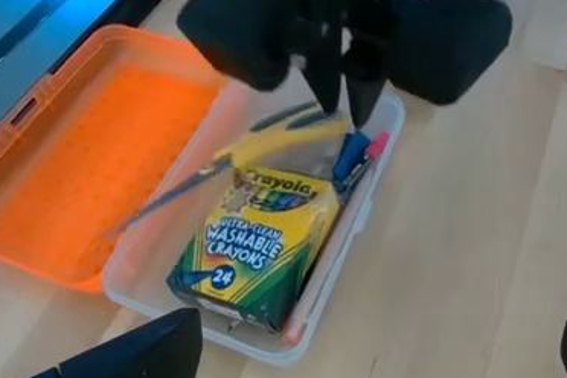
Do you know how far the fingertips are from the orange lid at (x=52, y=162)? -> Approximately 0.371 metres.
